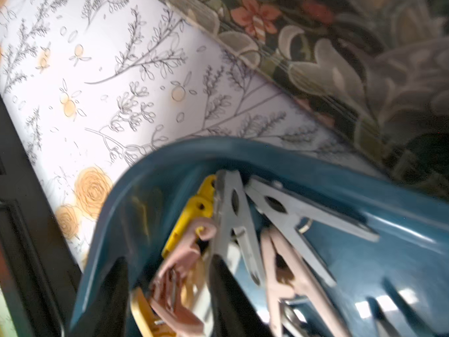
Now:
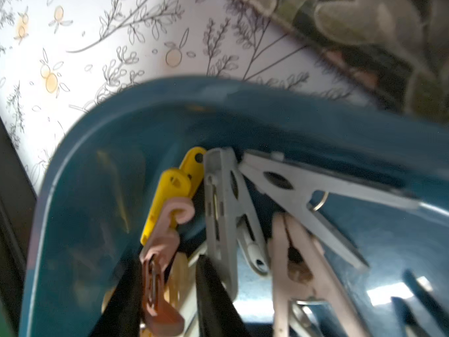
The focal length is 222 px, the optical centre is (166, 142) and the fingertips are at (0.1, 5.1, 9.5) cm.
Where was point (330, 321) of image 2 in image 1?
[316, 319]
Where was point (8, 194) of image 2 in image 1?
[25, 206]
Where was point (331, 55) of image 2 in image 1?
[301, 102]
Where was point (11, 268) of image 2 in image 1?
[29, 274]
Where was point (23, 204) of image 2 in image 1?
[37, 215]
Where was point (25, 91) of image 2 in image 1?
[44, 114]
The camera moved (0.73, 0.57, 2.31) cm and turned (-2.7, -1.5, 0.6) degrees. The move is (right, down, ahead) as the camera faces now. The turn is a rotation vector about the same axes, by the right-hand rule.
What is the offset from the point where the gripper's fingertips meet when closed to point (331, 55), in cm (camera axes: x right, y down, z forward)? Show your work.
Match in image 1: (301, 102)
Lens distortion: small, but non-square pixels can throw off triangulation
Depth ≈ 8.1 cm
Right of the camera ≈ 6.0 cm
Down from the camera ≈ -2.9 cm
From the fingertips = (right, down, depth) − fingertips = (6.0, -2.9, 8.1) − (0.1, 5.1, 9.5) = (5.9, -8.0, -1.4) cm
Between the fingers? no
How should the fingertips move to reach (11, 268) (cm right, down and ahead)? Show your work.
Match in image 1: (29, 274)
Lens distortion: small
Corrected for the turn = (29, 274) rotated by (2.7, 1.5, -0.6) degrees = (42, 260)
Parallax in x = 42 − 11 = 31 px
Pixels from centre = 42 − 166 = -124 px
Depth = (focal length × move right − pixels from centre × move ahead) / parallax = (222 × 0.73 − (-124) × 2.31) / 31 = (162.06 − (-286.44)) / 31 = 448.5 / 31 = 14.5 cm
Right of the camera ≈ -10.2 cm
Down from the camera ≈ 7.7 cm
From the fingertips = (right, down, depth) − fingertips = (-10.2, 7.7, 14.5) − (0.1, 5.1, 9.5) = (-10.3, 2.6, 5.0) cm
Between the fingers? no
